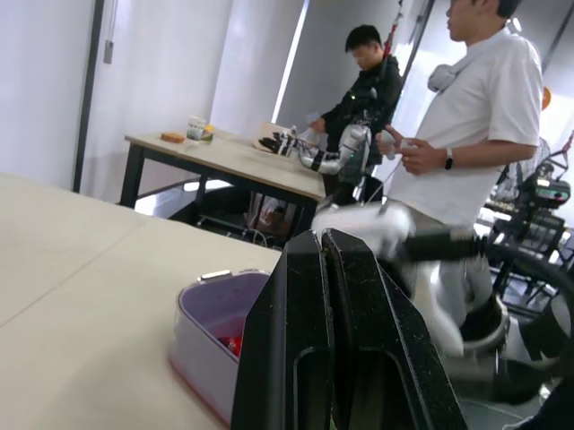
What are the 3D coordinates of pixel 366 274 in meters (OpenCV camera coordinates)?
(0.015, 0.012, 0.069)

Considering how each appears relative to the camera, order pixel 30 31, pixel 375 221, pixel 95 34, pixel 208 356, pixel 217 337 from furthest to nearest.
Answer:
pixel 95 34 > pixel 30 31 > pixel 217 337 > pixel 208 356 > pixel 375 221

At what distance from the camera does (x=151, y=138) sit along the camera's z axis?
133.2 centimetres

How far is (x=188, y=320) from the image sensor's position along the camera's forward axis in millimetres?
301

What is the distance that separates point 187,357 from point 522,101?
1010mm

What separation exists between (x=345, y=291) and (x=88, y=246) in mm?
527

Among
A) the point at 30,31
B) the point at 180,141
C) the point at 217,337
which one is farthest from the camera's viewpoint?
the point at 180,141

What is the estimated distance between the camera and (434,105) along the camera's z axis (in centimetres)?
104.9

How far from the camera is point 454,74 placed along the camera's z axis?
1010 millimetres

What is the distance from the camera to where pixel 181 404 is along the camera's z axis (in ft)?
0.98

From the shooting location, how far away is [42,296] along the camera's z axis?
379mm

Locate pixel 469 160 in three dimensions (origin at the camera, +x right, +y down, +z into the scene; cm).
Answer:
(48.1, -14.3, 92.9)

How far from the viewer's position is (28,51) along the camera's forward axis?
865 mm

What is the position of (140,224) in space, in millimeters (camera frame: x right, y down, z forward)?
(-264, 17, 628)

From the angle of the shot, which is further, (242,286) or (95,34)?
(95,34)

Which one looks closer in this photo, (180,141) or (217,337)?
(217,337)

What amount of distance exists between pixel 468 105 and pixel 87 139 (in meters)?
1.21

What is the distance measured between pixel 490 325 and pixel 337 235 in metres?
0.25

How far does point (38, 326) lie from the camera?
1.106ft

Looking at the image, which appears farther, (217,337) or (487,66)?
(487,66)

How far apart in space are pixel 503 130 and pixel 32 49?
4.026 ft

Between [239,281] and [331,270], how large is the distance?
335mm

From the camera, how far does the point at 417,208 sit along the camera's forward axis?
1.02 meters
